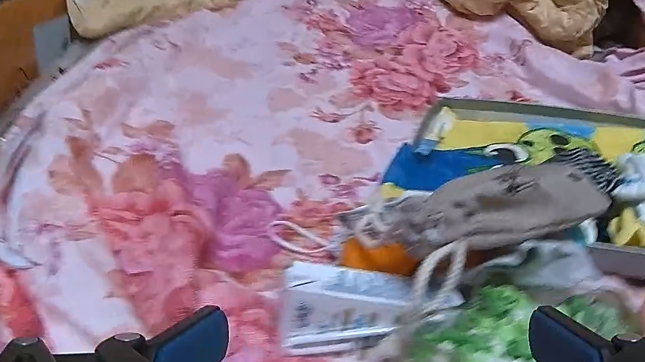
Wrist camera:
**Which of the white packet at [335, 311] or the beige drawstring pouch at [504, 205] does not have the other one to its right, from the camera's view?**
The beige drawstring pouch.

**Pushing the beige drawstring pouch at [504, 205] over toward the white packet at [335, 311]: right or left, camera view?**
Left.

